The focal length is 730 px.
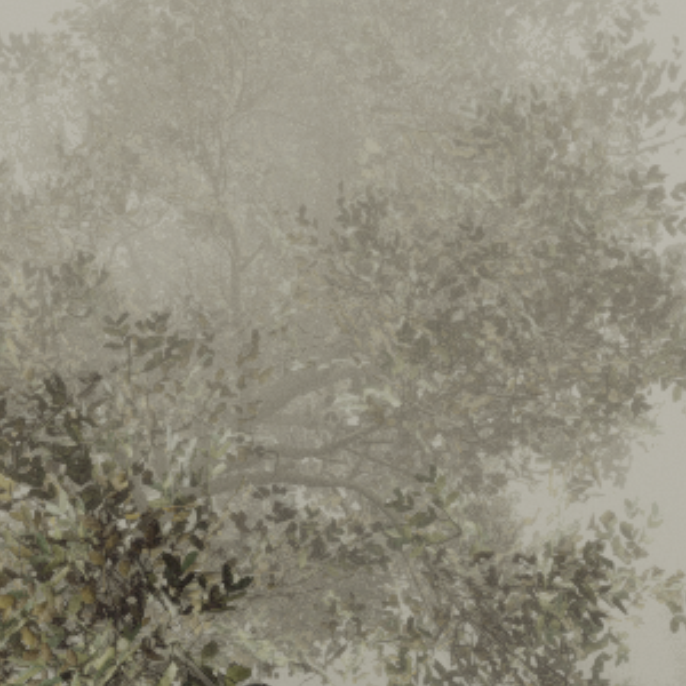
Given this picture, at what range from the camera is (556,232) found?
23.1 ft

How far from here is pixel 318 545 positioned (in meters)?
7.66

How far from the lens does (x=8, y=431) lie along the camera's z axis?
19.5ft

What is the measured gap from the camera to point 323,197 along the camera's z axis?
12.8m

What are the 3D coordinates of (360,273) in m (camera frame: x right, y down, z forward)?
(0.23, -0.89, 9.65)

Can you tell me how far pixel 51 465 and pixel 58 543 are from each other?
2.53 meters

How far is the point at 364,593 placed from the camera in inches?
449

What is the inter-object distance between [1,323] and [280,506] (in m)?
5.08

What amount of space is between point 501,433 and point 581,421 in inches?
39.7

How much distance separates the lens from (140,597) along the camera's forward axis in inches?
194

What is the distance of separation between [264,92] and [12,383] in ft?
18.7

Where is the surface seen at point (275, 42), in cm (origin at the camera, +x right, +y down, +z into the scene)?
(-93, -417, 1055)

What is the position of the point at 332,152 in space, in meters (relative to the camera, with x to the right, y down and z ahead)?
(-0.17, -3.34, 13.17)

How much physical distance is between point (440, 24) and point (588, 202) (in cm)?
477

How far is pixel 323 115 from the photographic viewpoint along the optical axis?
1254 cm

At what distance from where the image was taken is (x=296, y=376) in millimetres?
11688

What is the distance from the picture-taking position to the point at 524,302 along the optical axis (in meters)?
7.05
